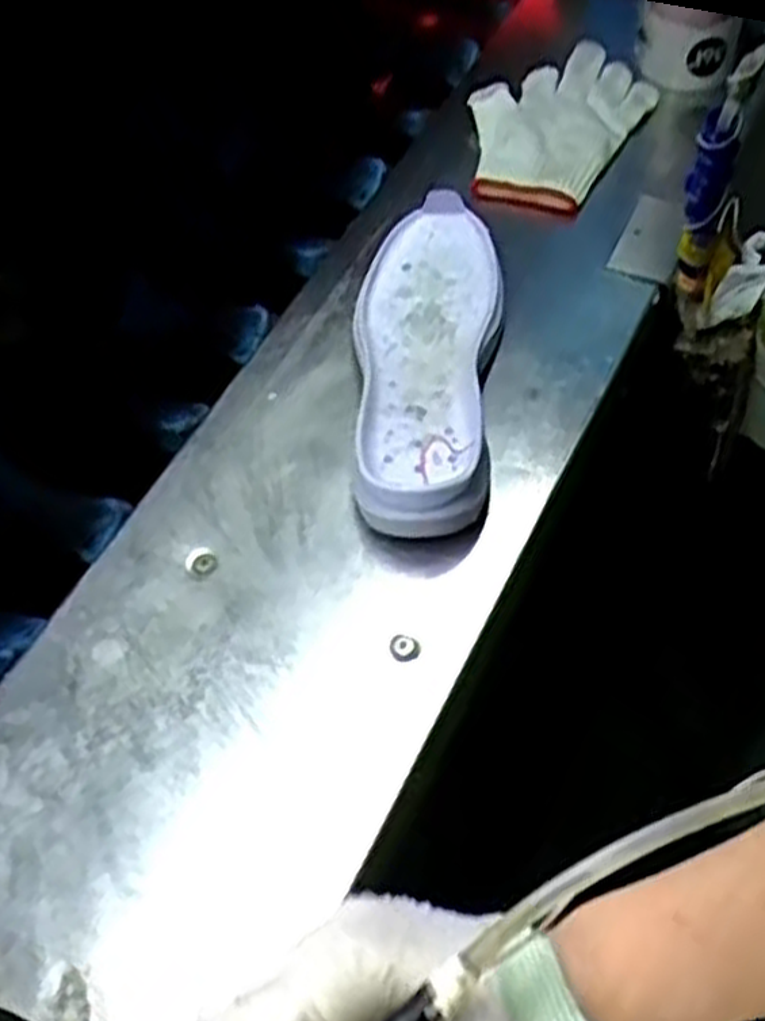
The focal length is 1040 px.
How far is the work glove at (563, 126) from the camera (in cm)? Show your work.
Edge pixels: (467, 102), (658, 102)
Physical span: about 15.3 cm
Apparent span = 658 - 467 = 191 px
Depth = focal length * physical span / apparent span = 1040 * 15.3 / 191 = 83.3 cm
